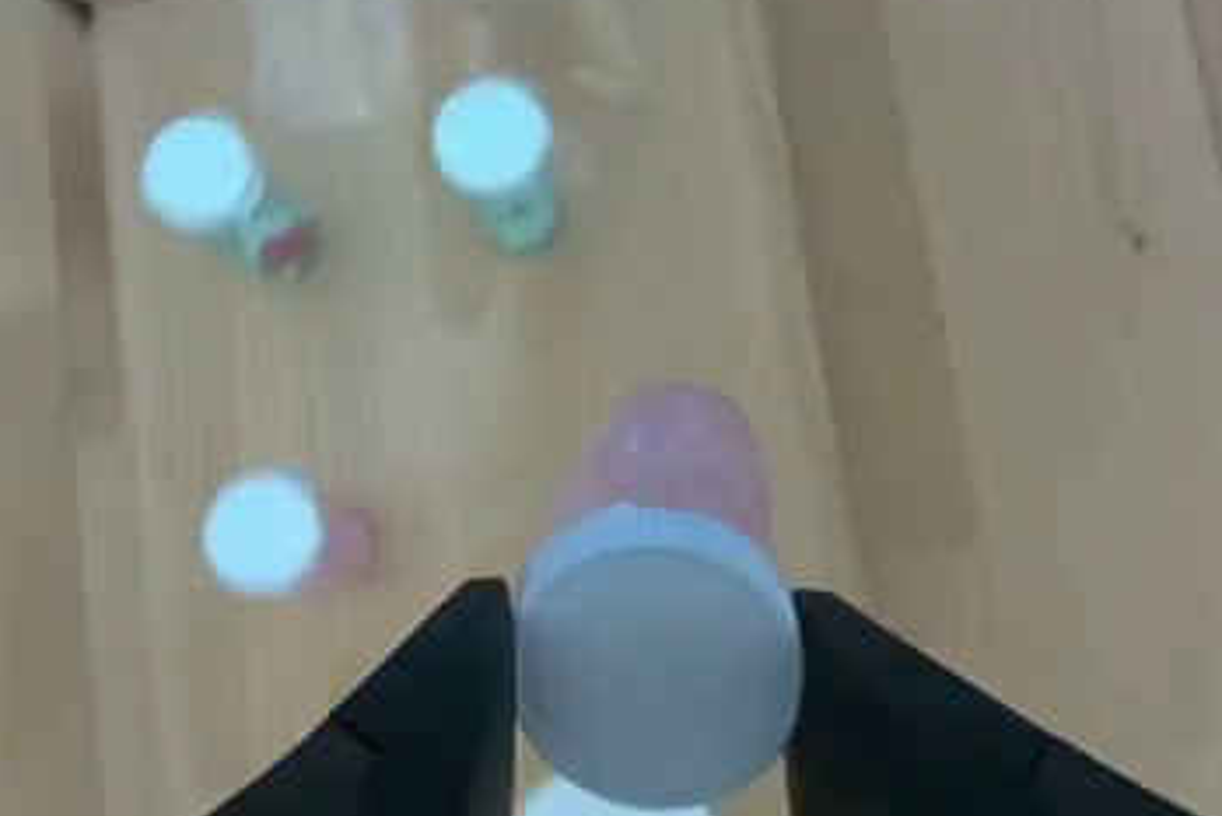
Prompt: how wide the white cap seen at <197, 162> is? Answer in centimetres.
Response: About 2.8 cm.

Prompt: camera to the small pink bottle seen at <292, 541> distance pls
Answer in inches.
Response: The camera is 10.0 in from the small pink bottle seen at <292, 541>.

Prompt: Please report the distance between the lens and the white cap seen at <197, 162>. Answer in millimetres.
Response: It's 265 mm away.

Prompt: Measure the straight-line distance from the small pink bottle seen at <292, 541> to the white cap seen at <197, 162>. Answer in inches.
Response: Estimated: 3.6 in.

